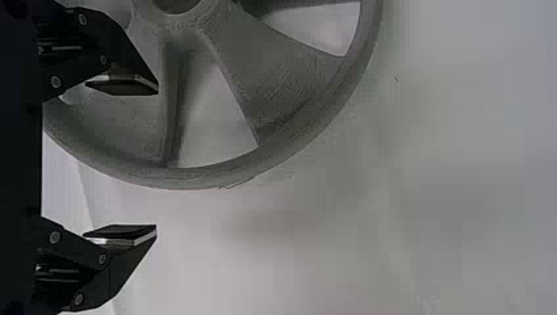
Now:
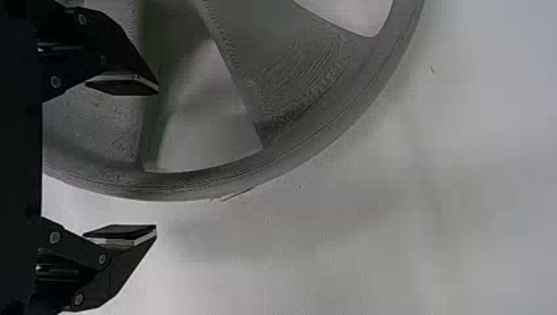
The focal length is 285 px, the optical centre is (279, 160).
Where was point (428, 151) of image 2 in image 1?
[392, 146]
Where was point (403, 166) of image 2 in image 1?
[372, 158]
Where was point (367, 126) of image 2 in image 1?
[342, 127]
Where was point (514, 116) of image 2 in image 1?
[463, 114]
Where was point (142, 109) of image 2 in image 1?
[165, 119]
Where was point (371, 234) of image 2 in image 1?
[346, 214]
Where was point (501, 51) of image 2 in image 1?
[452, 62]
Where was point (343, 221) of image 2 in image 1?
[324, 203]
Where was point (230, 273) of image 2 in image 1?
[235, 247]
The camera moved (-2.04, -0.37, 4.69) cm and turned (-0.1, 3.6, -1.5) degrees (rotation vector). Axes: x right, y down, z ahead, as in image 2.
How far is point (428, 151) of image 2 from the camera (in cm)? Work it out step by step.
In image 1: (392, 146)
Lens distortion: small
Without the rotation = (392, 146) rotated by (0.1, -3.6, 1.5) degrees = (372, 148)
Disparity in x = 372 - 428 = -56 px
Pixels from centre = 372 - 279 = 93 px
Depth = (focal length × move right - pixels from centre × move ahead) / disparity = (285 × (-2.04) - 93 × 4.69) / (-56) = (-581.4 - 436.17) / (-56) = -1017.57 / (-56) = 18.2 cm
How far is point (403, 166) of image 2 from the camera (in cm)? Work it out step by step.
In image 1: (372, 158)
Lens distortion: small
Without the rotation = (372, 158) rotated by (0.1, -3.6, 1.5) degrees = (353, 160)
Disparity in x = 353 - 403 = -50 px
Pixels from centre = 353 - 279 = 74 px
Depth = (focal length × move right - pixels from centre × move ahead) / disparity = (285 × (-2.04) - 74 × 4.69) / (-50) = (-581.4 - 347.06) / (-50) = -928.46 / (-50) = 18.6 cm
